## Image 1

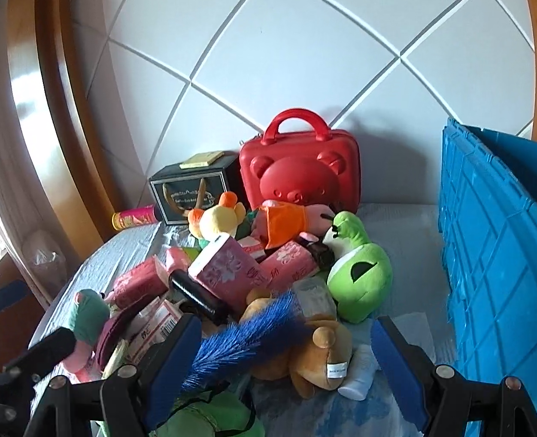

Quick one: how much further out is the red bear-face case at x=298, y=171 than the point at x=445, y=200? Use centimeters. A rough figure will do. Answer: approximately 19 centimeters
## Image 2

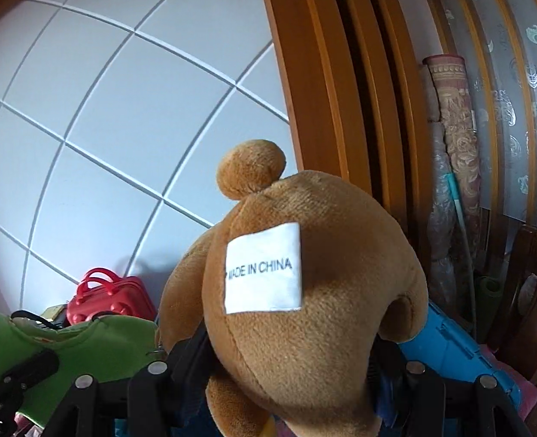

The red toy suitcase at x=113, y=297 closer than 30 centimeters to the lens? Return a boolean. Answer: false
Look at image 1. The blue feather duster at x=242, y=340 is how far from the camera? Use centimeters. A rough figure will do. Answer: approximately 29 centimeters
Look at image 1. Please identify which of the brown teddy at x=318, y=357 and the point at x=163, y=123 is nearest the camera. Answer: the brown teddy at x=318, y=357
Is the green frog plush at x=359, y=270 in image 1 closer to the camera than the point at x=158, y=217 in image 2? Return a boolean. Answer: true
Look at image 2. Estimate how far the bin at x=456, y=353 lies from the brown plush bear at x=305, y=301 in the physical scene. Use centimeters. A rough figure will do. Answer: approximately 26 centimeters
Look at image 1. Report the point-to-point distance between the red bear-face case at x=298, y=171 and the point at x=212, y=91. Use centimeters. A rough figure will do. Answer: approximately 38 centimeters
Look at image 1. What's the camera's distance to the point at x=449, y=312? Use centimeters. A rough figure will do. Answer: approximately 31 centimeters
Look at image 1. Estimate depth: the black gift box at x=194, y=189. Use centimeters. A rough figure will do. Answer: approximately 75 centimeters
